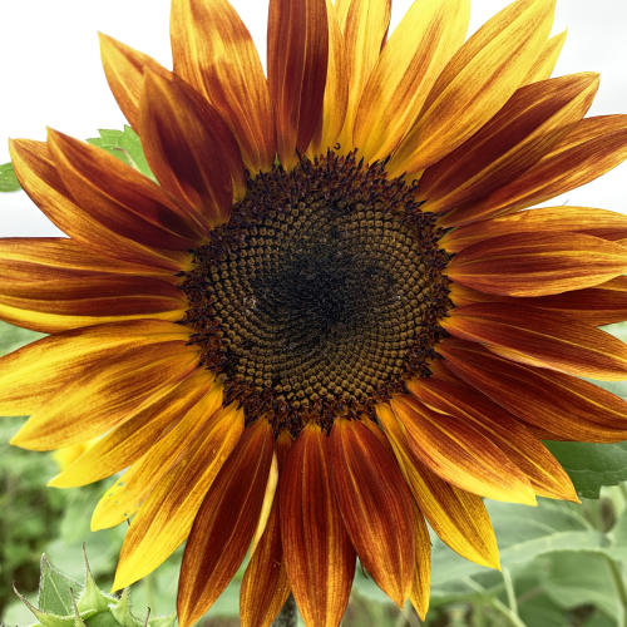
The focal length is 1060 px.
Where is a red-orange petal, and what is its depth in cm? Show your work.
Position in the image: (103, 393)
Edges: (13, 440), (193, 347)
Span in the image = sqrt((193 - 13)**2 + (440 - 347)**2) = 203 px
True span ~ 5.5 cm
Distance = focal length * true span / span in the image = 1060 * 5.5 / 203 = 28.7 cm
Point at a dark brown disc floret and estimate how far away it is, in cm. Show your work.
Position in the image: (319, 291)
Edges: (241, 404), (399, 178)
Span in the image = sqrt((399 - 241)**2 + (404 - 178)**2) = 276 px
True span ~ 8.3 cm
Distance = focal length * true span / span in the image = 1060 * 8.3 / 276 = 31.9 cm
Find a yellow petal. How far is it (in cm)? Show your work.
Position in the image: (177, 499)
Edges: (114, 590), (236, 409)
Span in the image = sqrt((236 - 114)**2 + (590 - 409)**2) = 218 px
True span ~ 6.0 cm
Distance = focal length * true span / span in the image = 1060 * 6.0 / 218 = 29.2 cm
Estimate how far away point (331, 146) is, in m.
0.308
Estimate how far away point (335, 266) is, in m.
0.315
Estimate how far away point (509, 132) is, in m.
0.297
